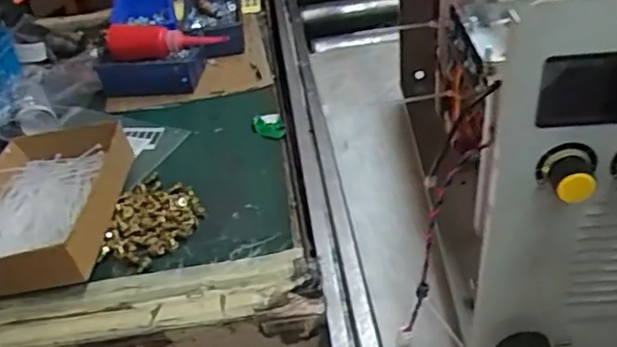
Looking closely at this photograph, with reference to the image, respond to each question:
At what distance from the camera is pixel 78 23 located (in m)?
1.154

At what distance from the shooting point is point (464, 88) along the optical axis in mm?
665

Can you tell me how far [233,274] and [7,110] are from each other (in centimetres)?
41.2

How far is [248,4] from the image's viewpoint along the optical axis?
110.5cm

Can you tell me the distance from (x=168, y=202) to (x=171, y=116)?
216 mm

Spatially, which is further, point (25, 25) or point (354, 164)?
point (25, 25)

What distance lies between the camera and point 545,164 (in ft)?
1.114

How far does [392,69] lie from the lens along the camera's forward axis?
0.887 meters

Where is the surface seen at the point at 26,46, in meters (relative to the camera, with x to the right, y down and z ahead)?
(-0.454, -0.205, 0.983)

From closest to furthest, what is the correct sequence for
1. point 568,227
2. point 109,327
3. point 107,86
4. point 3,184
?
point 568,227 → point 109,327 → point 3,184 → point 107,86

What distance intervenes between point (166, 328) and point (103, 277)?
102mm

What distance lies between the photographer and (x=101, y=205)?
638 mm

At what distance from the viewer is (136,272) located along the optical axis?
1.960 feet

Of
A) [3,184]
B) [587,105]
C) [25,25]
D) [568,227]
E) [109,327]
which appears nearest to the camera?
[587,105]

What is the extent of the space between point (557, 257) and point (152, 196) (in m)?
0.433

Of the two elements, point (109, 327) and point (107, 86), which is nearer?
point (109, 327)

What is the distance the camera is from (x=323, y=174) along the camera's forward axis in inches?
27.91

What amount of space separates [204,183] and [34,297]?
0.692 feet

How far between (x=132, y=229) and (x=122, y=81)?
1.066 ft

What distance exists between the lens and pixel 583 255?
15.18 inches

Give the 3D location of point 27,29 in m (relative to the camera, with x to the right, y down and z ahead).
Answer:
(-0.517, -0.264, 1.121)

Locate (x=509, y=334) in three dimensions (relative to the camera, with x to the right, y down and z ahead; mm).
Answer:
(144, 115, 437)

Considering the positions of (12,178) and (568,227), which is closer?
(568,227)
